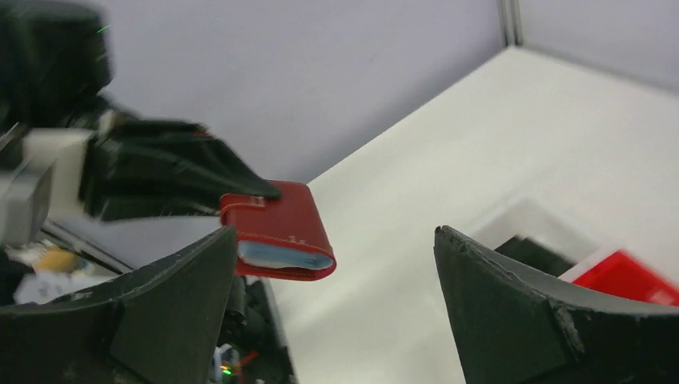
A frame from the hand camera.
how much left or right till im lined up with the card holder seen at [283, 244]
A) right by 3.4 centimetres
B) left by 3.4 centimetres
B
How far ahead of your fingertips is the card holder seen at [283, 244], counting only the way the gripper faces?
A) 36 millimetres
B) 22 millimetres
A
